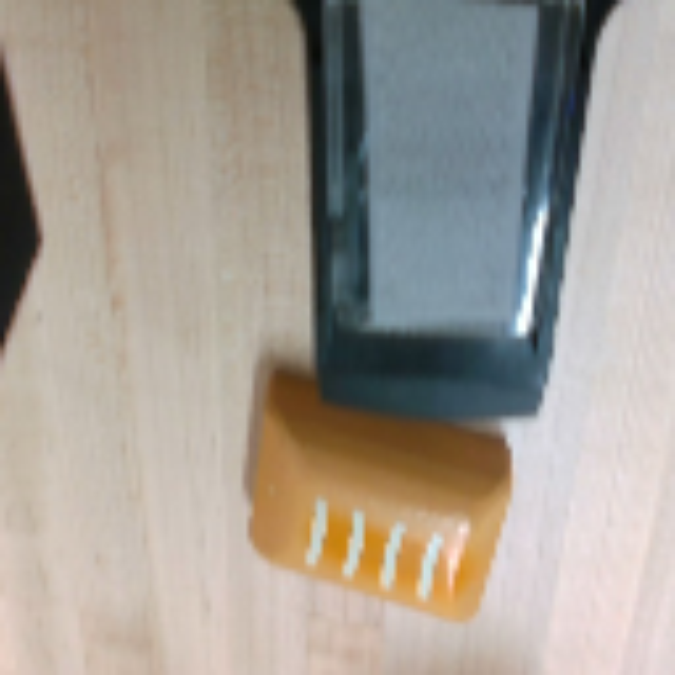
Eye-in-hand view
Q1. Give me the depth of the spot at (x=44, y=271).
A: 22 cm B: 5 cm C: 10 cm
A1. A: 22 cm

